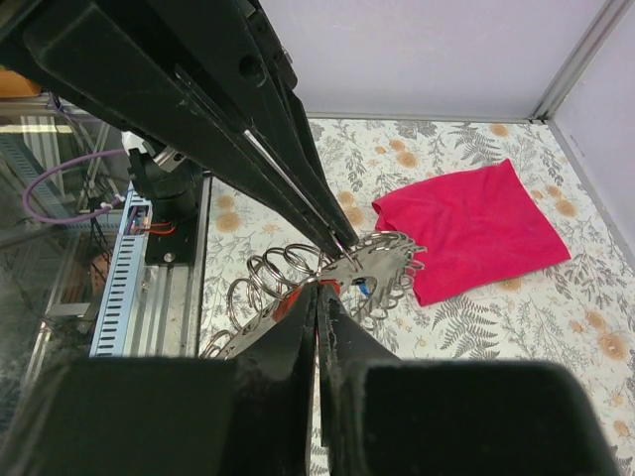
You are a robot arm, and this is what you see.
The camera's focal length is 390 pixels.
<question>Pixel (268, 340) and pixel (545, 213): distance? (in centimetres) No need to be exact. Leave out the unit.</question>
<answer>74</answer>
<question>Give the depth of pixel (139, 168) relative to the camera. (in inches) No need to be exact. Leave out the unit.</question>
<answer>19</answer>
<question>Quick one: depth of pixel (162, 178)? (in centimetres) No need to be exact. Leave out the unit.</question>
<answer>50</answer>
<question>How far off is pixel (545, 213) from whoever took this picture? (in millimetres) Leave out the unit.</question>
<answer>697</answer>
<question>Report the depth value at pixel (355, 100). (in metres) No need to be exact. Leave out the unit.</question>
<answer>0.84</answer>
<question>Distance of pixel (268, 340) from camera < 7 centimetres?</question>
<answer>No</answer>
